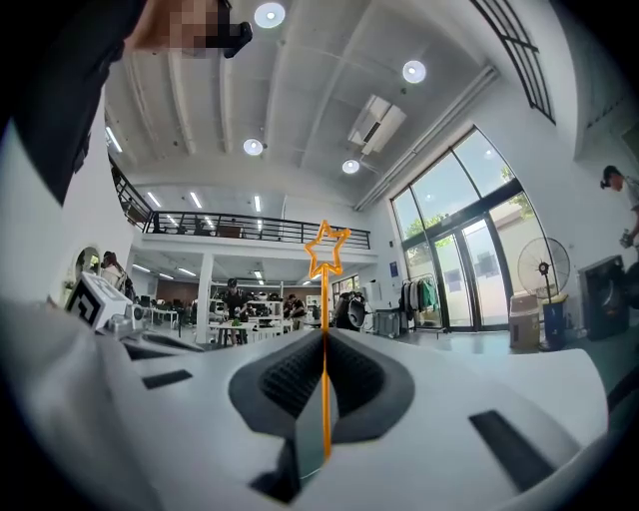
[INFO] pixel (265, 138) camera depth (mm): 4188
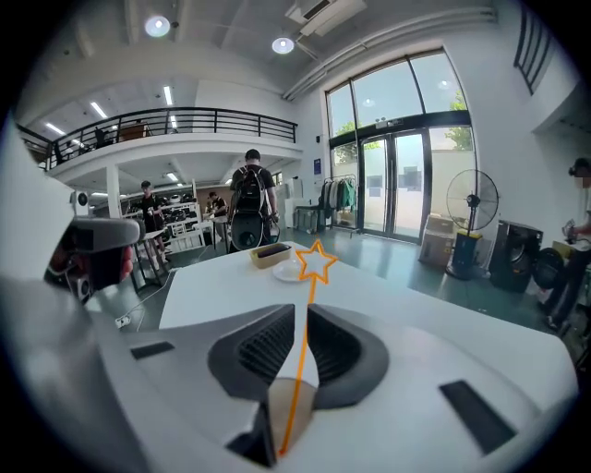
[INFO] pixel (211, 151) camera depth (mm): 2905
